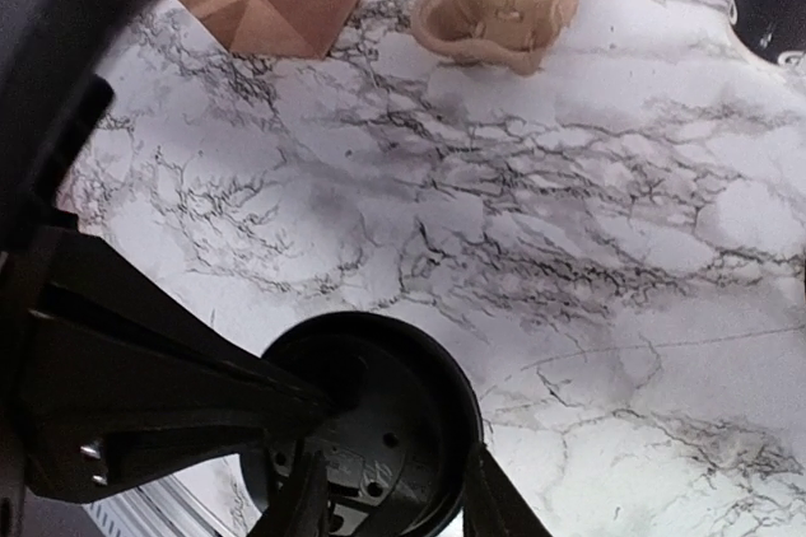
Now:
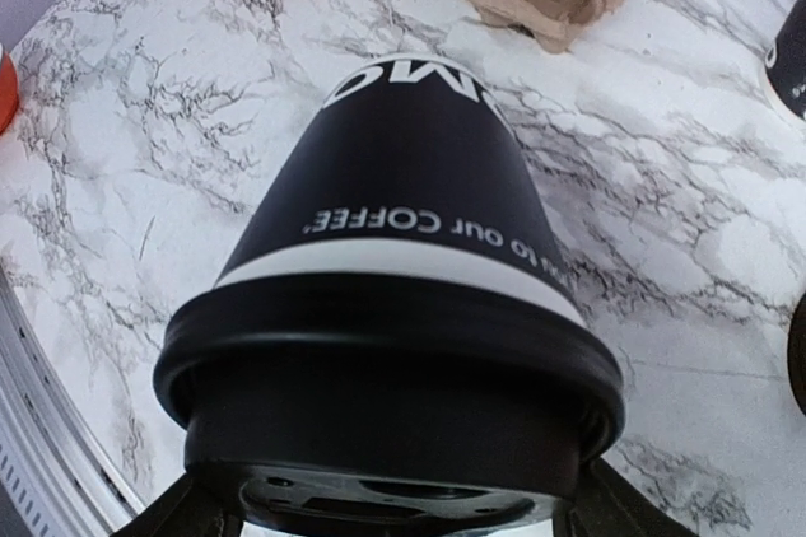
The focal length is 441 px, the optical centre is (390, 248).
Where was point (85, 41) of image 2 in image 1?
[108, 158]
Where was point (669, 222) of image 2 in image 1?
[665, 208]
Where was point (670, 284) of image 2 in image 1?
[677, 266]
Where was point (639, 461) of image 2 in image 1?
[680, 433]
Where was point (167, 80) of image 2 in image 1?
[193, 183]
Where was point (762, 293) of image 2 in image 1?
[770, 250]
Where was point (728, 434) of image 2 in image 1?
[762, 391]
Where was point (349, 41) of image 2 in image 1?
[343, 113]
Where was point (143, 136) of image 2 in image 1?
[185, 239]
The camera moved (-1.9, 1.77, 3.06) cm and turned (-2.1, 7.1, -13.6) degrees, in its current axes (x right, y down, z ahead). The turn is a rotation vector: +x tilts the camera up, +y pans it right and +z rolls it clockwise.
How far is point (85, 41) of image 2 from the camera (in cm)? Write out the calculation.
Match in image 1: (108, 158)
Lens distortion: too large to triangulate
Depth by eye ~ 32.9 cm
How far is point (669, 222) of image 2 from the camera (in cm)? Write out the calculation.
Match in image 1: (665, 208)
Lens distortion: too large to triangulate
Depth by eye ~ 20.7 cm
